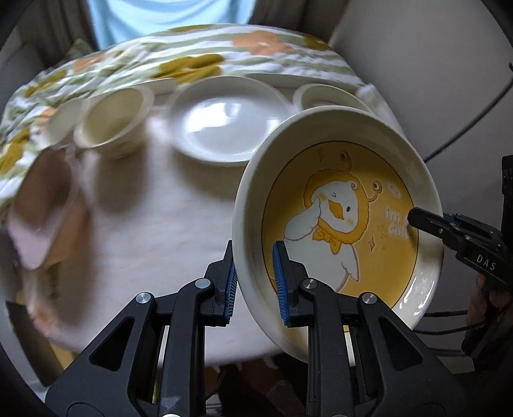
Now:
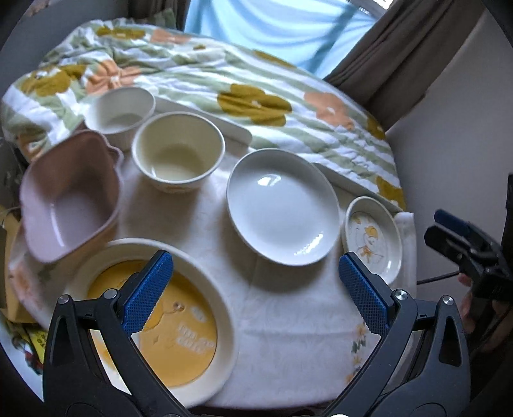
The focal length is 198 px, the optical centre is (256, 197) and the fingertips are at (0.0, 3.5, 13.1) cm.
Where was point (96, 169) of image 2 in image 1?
[62, 180]
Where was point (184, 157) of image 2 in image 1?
[124, 126]
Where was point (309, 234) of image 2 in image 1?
[264, 132]
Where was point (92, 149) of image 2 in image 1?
[51, 164]
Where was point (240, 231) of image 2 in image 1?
[196, 156]
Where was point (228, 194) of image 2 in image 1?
[173, 134]
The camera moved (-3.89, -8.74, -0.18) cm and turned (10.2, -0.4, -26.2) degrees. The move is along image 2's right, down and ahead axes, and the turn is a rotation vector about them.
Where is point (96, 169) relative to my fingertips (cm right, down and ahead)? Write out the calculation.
Same point in image 1: (62, 180)
Lens distortion: too large to triangulate
Depth ≈ 21.9 cm
Right of the camera ≈ -23.6 cm
Down from the camera ≈ -4.1 cm
Offset = (right, down, depth) - fingertips = (-23.6, -4.1, 21.9) - (0.0, 3.5, 13.1) = (-23.6, -7.6, 8.8) cm
Would closing now pinch that exact spot? no
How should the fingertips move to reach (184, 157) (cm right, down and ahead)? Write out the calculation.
Same point in image 1: (124, 126)
Lens distortion: too large to triangulate
Depth ≈ 26.6 cm
Right of the camera ≈ -10.2 cm
Down from the camera ≈ -5.7 cm
Offset = (right, down, depth) - fingertips = (-10.2, -5.7, 26.6) - (0.0, 3.5, 13.1) = (-10.2, -9.2, 13.5) cm
Would closing now pinch that exact spot? no
